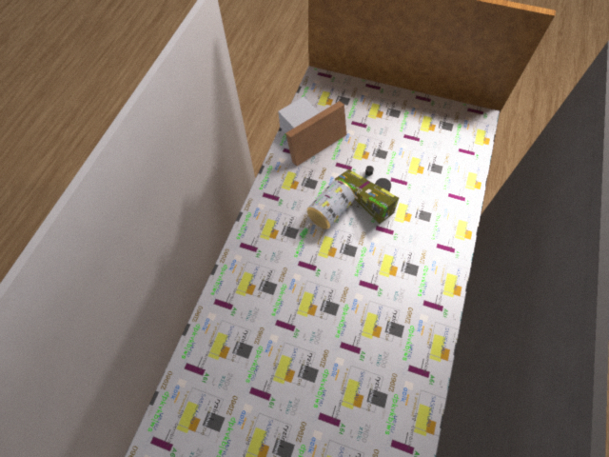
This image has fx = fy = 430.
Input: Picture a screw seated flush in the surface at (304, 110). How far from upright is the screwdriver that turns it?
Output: About 0 degrees
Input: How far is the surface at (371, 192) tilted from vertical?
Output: About 66 degrees
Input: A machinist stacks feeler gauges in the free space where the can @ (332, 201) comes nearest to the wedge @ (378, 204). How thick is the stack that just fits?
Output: About 13 mm
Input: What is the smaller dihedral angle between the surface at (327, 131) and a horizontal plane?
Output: About 78 degrees
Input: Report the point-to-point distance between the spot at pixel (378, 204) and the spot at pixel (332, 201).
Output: About 111 mm
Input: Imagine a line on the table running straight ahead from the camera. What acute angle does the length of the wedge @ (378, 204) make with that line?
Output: About 37 degrees
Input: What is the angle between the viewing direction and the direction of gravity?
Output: About 27 degrees
